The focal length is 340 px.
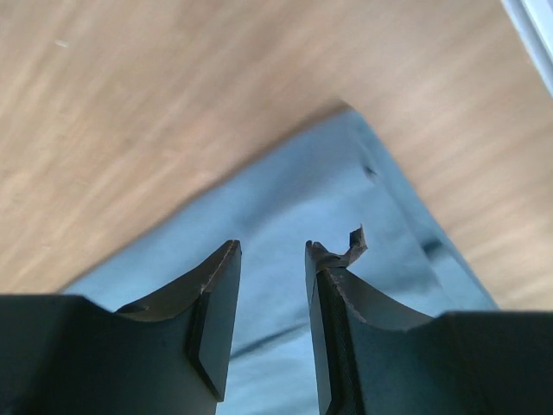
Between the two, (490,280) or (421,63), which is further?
(490,280)

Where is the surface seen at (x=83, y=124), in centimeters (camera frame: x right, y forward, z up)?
(-12.2, 21.1, 5.2)

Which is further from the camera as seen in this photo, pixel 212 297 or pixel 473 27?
pixel 473 27

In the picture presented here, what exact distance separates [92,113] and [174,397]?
0.194 m

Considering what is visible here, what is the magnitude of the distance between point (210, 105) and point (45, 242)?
180 mm

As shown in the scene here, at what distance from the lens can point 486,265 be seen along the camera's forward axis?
9.15 inches

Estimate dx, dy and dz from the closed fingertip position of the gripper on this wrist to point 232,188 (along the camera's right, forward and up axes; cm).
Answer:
(-2.7, 7.3, 3.1)

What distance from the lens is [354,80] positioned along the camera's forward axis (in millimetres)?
183

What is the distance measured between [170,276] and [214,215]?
71mm

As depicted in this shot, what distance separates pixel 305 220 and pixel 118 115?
13.5cm

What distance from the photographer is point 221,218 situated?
235 mm

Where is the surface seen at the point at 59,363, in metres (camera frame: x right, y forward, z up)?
(-0.021, 0.033, -0.015)

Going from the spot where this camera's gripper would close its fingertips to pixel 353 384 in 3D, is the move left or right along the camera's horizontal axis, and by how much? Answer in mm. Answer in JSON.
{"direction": "right", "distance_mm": 17}

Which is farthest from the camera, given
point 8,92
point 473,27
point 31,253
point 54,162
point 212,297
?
point 31,253

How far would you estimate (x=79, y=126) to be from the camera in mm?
212

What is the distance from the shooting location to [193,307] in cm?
7.4

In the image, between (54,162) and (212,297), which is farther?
(54,162)

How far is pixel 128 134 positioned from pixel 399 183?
0.172 meters

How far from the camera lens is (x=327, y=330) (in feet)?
0.310

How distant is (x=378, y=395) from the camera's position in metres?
0.057

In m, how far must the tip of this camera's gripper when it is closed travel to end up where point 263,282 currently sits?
0.117

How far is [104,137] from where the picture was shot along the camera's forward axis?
0.214 m

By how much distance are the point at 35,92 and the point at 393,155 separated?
220mm

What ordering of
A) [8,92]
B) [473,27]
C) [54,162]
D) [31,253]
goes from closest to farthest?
[473,27], [8,92], [54,162], [31,253]

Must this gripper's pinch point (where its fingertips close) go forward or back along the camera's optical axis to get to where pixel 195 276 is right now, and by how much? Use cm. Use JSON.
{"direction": "back", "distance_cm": 5.0}

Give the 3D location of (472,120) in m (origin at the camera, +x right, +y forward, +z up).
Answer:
(0.108, 0.187, 0.048)

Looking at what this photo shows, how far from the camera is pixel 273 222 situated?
233 mm
